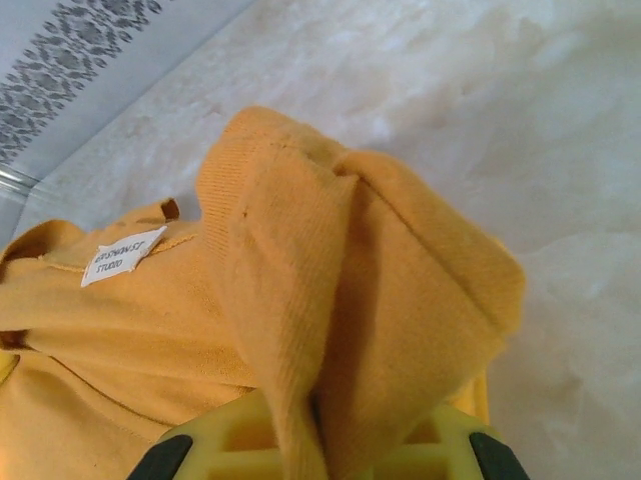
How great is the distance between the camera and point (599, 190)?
12.9 centimetres

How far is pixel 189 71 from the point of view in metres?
0.40

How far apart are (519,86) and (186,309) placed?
16.0 cm

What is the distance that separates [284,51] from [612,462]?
29.5cm

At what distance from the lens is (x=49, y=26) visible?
1.439ft

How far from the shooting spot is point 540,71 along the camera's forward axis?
0.518 ft

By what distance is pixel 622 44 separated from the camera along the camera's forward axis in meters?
0.14

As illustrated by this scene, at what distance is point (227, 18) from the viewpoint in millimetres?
401

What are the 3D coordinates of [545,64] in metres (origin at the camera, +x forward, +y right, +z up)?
(0.157, 0.091, 0.073)

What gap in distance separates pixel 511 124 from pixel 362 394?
0.442 feet

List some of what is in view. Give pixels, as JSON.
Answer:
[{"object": "small white label", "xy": [121, 262]}]

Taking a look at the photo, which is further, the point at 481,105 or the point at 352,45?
the point at 352,45

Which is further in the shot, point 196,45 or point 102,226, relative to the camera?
point 196,45

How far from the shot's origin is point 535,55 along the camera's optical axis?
16.2 cm

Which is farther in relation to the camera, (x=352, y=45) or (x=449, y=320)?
(x=352, y=45)

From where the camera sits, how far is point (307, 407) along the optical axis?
0.233 feet

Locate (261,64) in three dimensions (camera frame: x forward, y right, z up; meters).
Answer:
(0.307, -0.046, 0.141)

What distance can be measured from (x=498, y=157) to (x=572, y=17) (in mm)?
65
